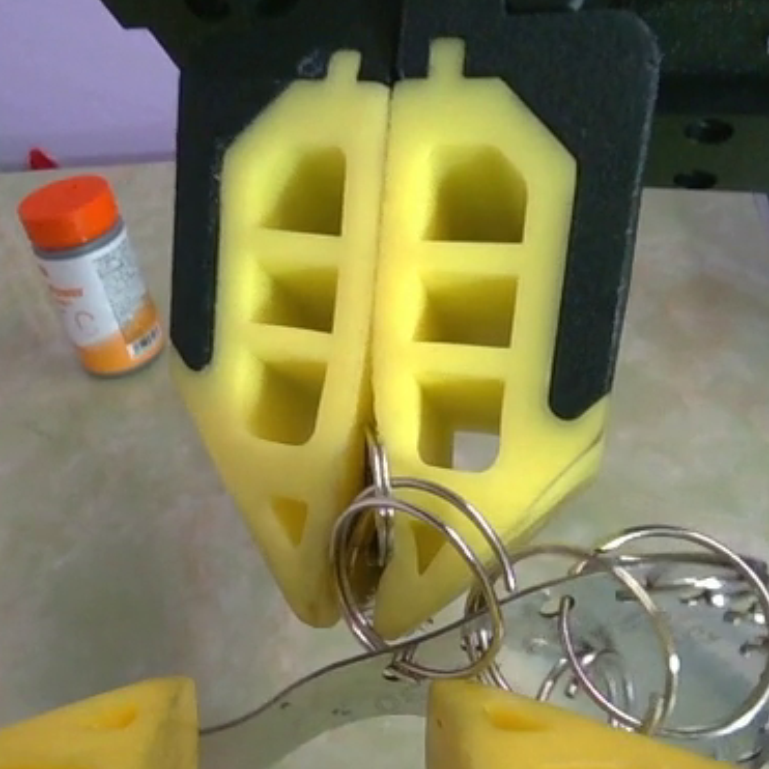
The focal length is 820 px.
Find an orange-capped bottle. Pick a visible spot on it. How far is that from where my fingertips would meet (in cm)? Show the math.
Where the fingertips would meet: at (310, 666), depth ≈ 9.5 cm
Orange-capped bottle: at (73, 220), depth ≈ 42.8 cm
Ahead = object depth − fingertip depth = 42.8 − 9.5 = 33.3 cm
Right of the fingertips ≈ -12.1 cm
Down from the fingertips ≈ -13.0 cm
Distance = √(ahead² + right² + down²) = √(33.3² + (-12.1)² + (-13.0)²) = 37.7 cm
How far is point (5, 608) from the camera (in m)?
0.37
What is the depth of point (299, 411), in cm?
10.8
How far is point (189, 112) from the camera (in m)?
0.10
